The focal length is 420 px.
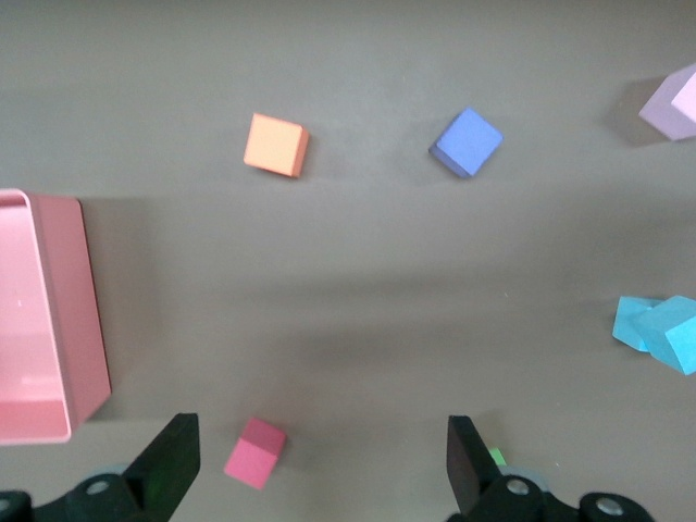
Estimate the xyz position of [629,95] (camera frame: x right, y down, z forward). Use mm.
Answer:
(360, -221, 541)

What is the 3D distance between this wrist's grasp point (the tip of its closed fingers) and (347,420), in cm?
49.6

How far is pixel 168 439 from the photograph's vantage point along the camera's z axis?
0.424 ft

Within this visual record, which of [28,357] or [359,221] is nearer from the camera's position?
[359,221]

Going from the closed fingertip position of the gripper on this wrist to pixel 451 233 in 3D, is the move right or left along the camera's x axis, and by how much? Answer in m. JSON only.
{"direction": "right", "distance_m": 0.148}

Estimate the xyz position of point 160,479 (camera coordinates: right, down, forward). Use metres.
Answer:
(-0.055, 0.061, 0.120)

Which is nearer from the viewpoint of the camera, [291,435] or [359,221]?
[359,221]

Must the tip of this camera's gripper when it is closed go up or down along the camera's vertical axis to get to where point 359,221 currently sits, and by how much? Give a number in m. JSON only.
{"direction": "up", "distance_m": 0.123}

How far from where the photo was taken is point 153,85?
0.56 metres

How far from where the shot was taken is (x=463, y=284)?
0.59 m

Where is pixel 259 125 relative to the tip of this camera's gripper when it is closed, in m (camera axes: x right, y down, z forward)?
(-0.100, -0.230, 0.339)

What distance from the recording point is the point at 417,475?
641 mm

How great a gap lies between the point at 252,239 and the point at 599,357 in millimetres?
522

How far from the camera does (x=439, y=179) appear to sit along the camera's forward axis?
0.57 metres

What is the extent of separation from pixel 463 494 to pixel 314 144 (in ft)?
1.64

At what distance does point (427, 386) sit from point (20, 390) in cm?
61.9

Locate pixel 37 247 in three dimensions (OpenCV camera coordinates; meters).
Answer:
(-0.374, -0.022, 0.498)

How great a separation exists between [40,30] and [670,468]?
42.48 inches

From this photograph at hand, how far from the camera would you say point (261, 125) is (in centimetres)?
50.4

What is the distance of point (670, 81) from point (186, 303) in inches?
27.68

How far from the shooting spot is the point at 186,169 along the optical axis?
0.58m

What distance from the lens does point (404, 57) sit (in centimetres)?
54.4

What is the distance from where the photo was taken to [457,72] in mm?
544

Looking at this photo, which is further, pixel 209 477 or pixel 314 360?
pixel 209 477

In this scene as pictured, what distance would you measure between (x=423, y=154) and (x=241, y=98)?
254 mm
